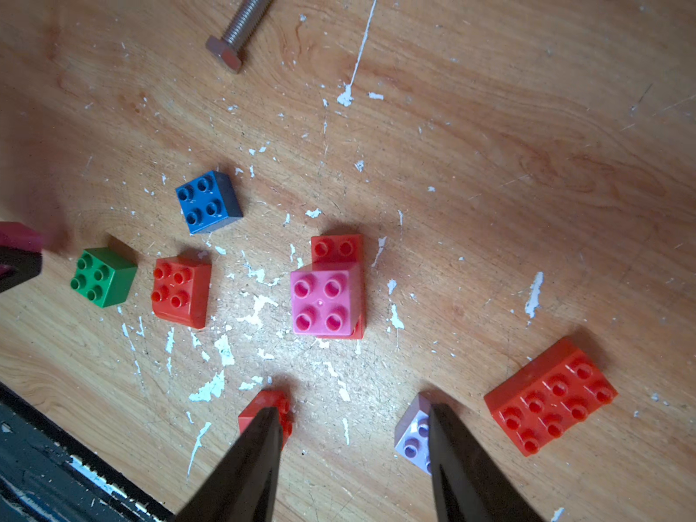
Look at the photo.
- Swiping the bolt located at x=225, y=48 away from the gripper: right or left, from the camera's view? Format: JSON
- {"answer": "left"}
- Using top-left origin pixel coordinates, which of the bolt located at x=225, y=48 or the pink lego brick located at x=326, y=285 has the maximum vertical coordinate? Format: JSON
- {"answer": "the pink lego brick"}
